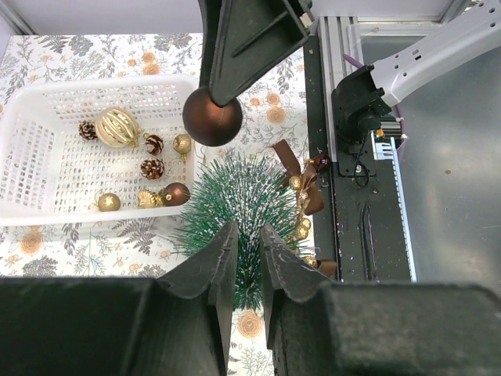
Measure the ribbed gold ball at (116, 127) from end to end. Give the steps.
True size ≈ 7.4 cm
Endpoints: (111, 146), (122, 109)
Size in pixels = √((122 - 111)² + (146 - 109)²) = 39 px
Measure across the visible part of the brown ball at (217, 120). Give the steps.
True size ≈ 4.6 cm
Endpoints: (183, 107), (240, 129)
Size in pixels = √((240 - 183)² + (129 - 107)²) = 61 px
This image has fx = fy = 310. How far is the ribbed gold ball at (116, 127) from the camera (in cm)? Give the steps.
Distance = focal length × true size / size in pixels = 310 × 7.4 / 39 = 58.8 cm
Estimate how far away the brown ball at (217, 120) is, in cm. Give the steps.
Distance = focal length × true size / size in pixels = 310 × 4.6 / 61 = 23.4 cm
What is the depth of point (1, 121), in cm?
52.6
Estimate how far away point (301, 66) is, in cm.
68.3
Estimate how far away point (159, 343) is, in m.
0.042
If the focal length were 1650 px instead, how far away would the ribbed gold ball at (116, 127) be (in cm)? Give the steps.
Distance = focal length × true size / size in pixels = 1650 × 7.4 / 39 = 313.1 cm
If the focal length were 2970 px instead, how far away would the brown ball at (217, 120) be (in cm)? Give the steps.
Distance = focal length × true size / size in pixels = 2970 × 4.6 / 61 = 224.0 cm
